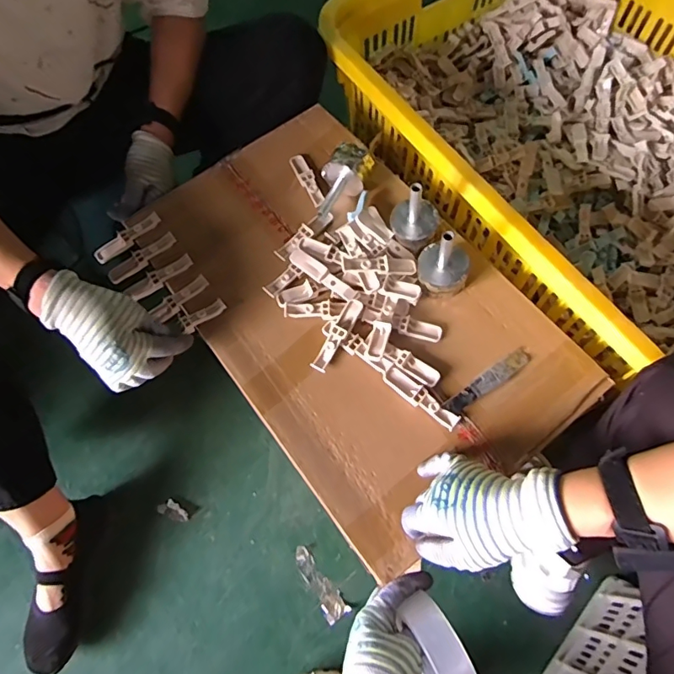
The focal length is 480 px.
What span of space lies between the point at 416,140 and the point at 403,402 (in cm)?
36.3

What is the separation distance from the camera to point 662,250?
760mm

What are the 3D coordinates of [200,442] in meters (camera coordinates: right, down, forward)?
(-0.255, 0.197, 0.892)

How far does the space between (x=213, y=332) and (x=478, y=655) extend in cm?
65.8

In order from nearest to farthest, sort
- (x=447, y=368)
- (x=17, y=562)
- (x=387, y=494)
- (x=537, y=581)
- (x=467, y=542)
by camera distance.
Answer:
(x=467, y=542) < (x=387, y=494) < (x=447, y=368) < (x=537, y=581) < (x=17, y=562)

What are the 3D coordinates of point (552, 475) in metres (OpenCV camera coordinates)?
(0.183, 0.118, 0.409)

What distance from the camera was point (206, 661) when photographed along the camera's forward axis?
31.09 inches

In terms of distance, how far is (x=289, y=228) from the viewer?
67.1 centimetres

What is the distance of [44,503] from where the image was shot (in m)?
0.742

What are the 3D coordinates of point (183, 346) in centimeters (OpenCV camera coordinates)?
(-18.7, 1.2, 58.4)

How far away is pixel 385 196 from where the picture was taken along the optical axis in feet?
2.246

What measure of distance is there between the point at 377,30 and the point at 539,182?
0.390m

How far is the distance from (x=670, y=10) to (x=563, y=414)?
77.1 cm

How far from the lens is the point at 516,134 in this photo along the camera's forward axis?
0.837 meters

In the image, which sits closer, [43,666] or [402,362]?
[402,362]

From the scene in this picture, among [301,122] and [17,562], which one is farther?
[17,562]

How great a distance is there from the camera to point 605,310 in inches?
21.12

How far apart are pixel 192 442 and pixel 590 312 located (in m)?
0.694

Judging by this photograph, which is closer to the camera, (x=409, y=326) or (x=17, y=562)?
(x=409, y=326)

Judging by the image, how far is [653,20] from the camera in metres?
0.855

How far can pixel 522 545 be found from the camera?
0.404 m

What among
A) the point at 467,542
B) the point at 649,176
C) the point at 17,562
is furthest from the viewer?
the point at 17,562

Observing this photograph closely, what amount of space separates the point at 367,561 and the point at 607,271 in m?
0.595
